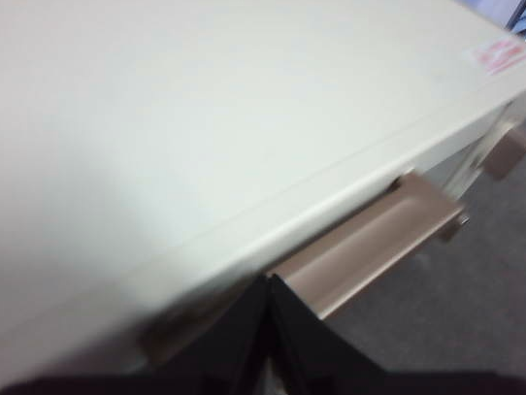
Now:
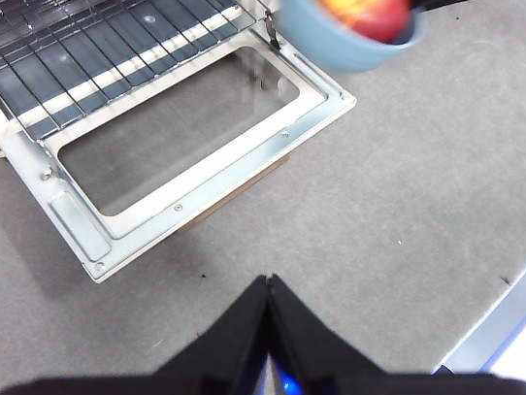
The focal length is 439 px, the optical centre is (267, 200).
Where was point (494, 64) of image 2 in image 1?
out of view
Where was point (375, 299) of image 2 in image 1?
out of view
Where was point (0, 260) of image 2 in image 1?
out of view
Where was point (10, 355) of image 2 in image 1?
out of view
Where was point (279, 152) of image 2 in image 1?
out of view
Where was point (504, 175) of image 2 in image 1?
out of view
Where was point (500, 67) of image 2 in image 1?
out of view
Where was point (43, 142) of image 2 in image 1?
out of view
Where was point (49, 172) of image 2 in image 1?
out of view
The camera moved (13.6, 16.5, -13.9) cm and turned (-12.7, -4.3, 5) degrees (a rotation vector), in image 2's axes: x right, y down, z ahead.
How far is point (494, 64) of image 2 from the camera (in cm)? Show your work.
Match in image 1: out of view, so can't triangulate
Depth ≈ 53.0 cm
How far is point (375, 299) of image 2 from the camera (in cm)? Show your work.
Match in image 1: out of view, so can't triangulate
Depth ≈ 39.0 cm
